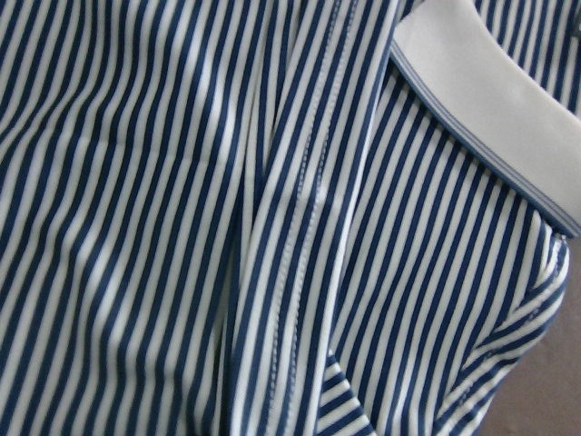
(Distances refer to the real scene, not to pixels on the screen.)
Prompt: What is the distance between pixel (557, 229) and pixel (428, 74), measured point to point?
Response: About 8.0 centimeters.

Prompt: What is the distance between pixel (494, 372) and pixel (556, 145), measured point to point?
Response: About 9.1 centimeters.

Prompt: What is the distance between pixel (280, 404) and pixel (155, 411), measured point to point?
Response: About 4.1 centimeters.

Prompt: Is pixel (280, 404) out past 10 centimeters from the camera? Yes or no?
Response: Yes.

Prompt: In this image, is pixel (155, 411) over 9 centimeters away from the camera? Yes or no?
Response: Yes.

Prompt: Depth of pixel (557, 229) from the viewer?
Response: About 16.5 centimeters.

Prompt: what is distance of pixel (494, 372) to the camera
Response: About 16.0 centimeters.

